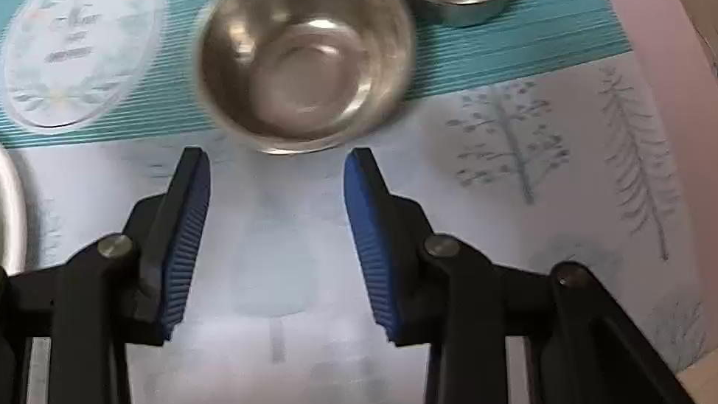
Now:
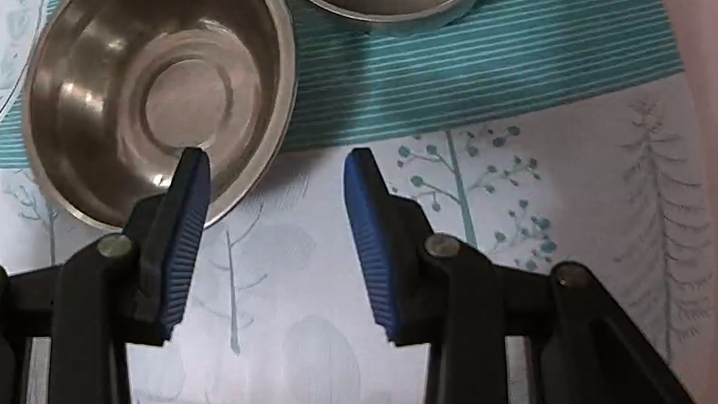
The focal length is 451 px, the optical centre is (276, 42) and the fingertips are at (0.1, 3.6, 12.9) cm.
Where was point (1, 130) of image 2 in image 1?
[121, 108]
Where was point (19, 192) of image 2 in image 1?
[144, 157]
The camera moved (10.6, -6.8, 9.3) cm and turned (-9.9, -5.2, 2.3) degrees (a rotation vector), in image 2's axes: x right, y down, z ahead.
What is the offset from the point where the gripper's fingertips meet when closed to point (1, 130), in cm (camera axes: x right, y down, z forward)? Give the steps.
Match in image 1: (121, 108)
Lens distortion: too large to triangulate
Depth by eye ≈ 28.1 cm
Right of the camera ≈ -20.1 cm
Down from the camera ≈ 6.4 cm
From the fingertips = (right, down, depth) − fingertips = (-20.1, 6.4, 28.1) − (0.1, 3.6, 12.9) = (-20.2, 2.8, 15.2) cm
Between the fingers? no
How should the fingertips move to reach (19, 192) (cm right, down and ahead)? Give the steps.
Match in image 1: (144, 157)
Lens distortion: too large to triangulate
Depth by eye ≈ 25.6 cm
Right of the camera ≈ -17.3 cm
Down from the camera ≈ 10.0 cm
From the fingertips = (right, down, depth) − fingertips = (-17.3, 10.0, 25.6) − (0.1, 3.6, 12.9) = (-17.4, 6.4, 12.7) cm
Between the fingers? no
